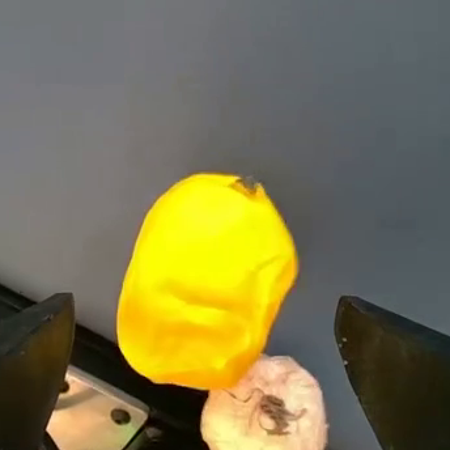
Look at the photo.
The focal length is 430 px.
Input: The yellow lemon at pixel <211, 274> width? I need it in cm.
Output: I'd put it at 4.4 cm.
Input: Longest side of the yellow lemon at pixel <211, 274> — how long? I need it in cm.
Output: About 6.5 cm.
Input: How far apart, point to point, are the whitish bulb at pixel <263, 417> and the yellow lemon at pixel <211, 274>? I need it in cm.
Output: approx 6.0 cm
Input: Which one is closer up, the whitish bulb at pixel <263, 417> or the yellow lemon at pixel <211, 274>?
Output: The yellow lemon, it seems.
